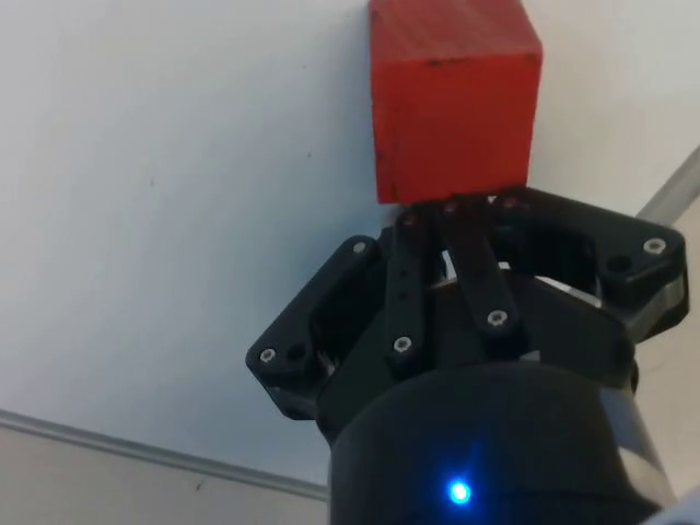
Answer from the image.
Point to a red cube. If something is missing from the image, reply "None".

column 452, row 96

